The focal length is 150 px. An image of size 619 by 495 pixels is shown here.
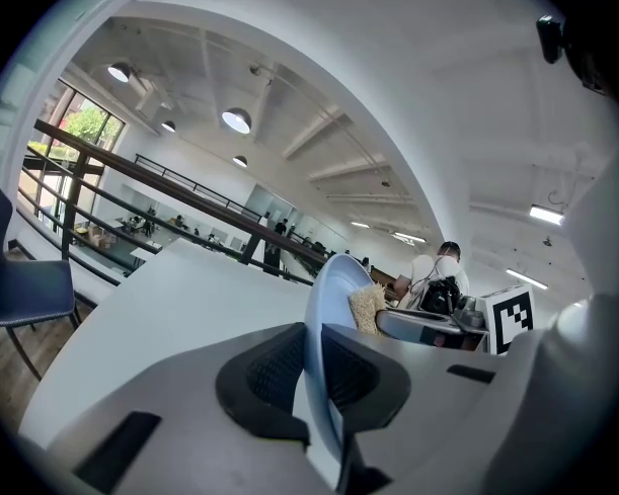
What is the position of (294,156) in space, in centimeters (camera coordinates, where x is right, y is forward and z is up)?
(-59.2, 557.0, 364.9)

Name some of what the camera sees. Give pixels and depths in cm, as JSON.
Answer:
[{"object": "sponge", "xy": [366, 308], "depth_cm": 19.7}]

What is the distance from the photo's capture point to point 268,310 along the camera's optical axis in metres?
0.563

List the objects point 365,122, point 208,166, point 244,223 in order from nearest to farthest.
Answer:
point 244,223
point 365,122
point 208,166

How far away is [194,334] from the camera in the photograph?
27.5 centimetres

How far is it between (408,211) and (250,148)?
642.4 centimetres

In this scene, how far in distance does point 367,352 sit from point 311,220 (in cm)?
721.7

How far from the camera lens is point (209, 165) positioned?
5.113m

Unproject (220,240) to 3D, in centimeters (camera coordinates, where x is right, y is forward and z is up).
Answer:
(-391.8, 615.4, 31.7)

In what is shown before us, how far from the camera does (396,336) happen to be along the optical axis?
0.513 ft

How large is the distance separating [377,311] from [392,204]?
560.4 cm

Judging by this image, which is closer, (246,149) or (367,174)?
(367,174)

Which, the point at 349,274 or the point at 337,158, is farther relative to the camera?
the point at 337,158

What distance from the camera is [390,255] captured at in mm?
5859

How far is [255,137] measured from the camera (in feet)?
16.386

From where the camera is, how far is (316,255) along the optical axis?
45.82 inches

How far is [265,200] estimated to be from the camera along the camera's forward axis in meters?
6.628

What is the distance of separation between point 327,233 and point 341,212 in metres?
1.296
